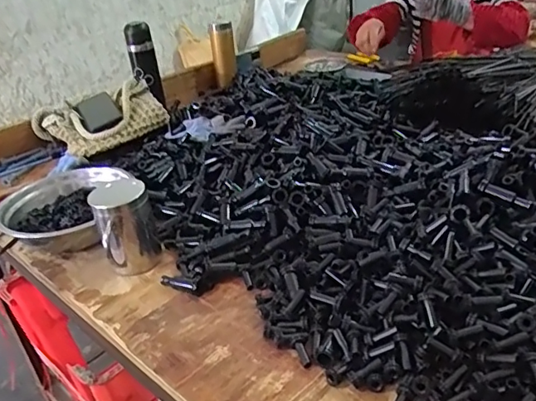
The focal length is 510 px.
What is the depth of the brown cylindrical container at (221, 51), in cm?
141.7
